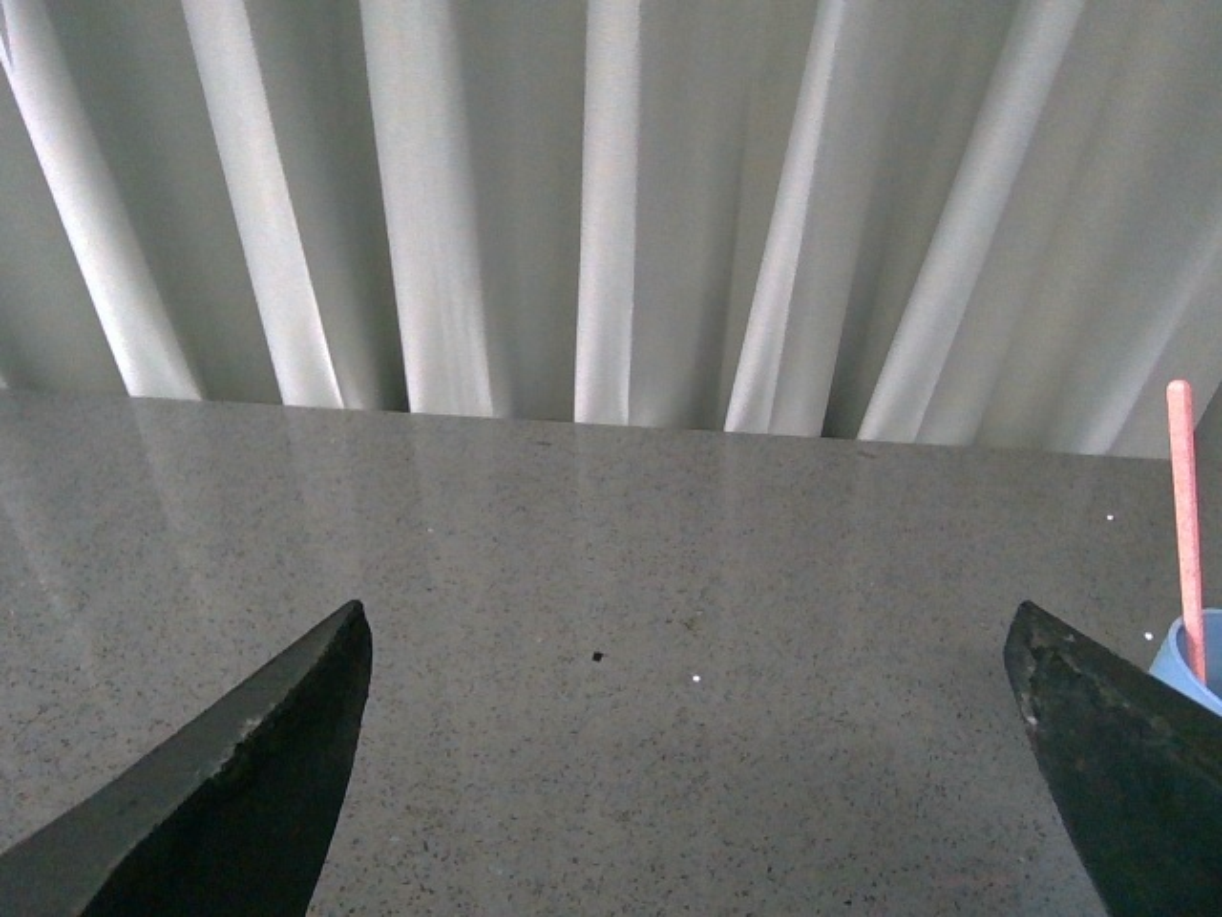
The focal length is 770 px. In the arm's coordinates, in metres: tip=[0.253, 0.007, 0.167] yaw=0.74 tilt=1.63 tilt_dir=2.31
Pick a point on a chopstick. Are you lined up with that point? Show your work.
Chopstick: pixel (1186, 514)
Spot straight below the gripper: below the image
Gap right in the image ≈ 0.228 m
Gap up in the image ≈ 0.184 m
Image right, in the arm's axes = (cos(yaw), sin(yaw)) = (cos(0.74), sin(0.74)) = (0.738, 0.674)
Image up, in the arm's axes = (-sin(yaw), cos(yaw)) = (-0.674, 0.738)
Move = gap right * image right + gap up * image up = 0.228 * (0.738, 0.674) + 0.184 * (-0.674, 0.738) = (0.044, 0.289) m
New position = tip + move = (0.253, 0.007) + (0.044, 0.289) = (0.297, 0.296) m
Length of the move = sqrt(0.044^2 + 0.289^2) = 0.292 m
Lined up (within 0.02 m)? 0.292 >= 0.02, so no
